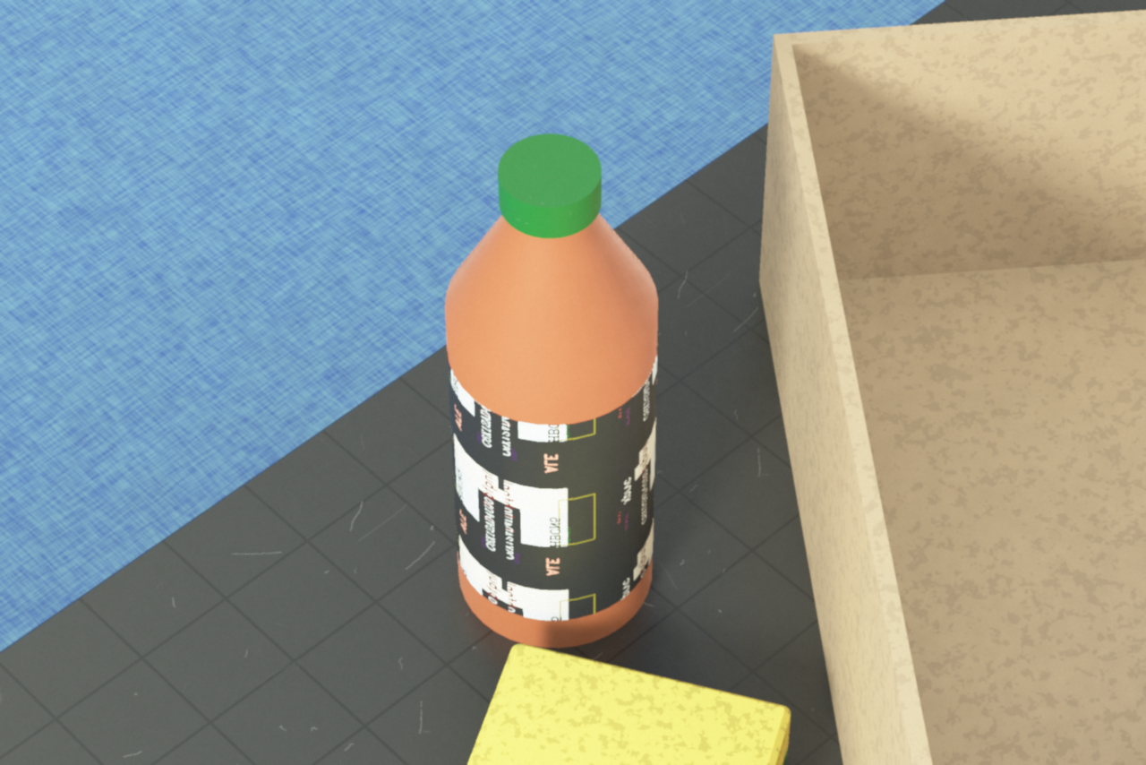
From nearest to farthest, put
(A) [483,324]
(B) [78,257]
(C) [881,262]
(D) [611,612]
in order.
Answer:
(A) [483,324] < (D) [611,612] < (C) [881,262] < (B) [78,257]

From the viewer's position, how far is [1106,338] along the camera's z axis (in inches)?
44.85

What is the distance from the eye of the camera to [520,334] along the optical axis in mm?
952

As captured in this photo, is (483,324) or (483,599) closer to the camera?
(483,324)

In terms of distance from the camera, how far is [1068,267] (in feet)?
3.811

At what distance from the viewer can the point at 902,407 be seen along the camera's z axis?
1.119m

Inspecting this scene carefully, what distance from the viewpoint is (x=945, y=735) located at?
1.029 meters

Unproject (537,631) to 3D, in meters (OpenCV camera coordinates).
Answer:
(-0.011, 0.081, 1.050)

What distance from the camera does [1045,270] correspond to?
3.808 ft

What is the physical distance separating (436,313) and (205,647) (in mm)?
997

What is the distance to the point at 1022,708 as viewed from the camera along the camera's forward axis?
3.398 feet

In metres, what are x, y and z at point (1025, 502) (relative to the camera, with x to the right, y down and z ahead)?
(0.152, 0.040, 1.091)

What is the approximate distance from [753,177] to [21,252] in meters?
0.980

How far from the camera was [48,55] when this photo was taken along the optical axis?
86.65 inches

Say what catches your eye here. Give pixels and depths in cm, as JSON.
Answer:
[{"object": "bottle", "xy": [552, 407], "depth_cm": 96.5}]

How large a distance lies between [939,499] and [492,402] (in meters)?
0.194

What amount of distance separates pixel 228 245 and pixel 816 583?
1079 mm

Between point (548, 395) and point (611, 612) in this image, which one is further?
point (611, 612)
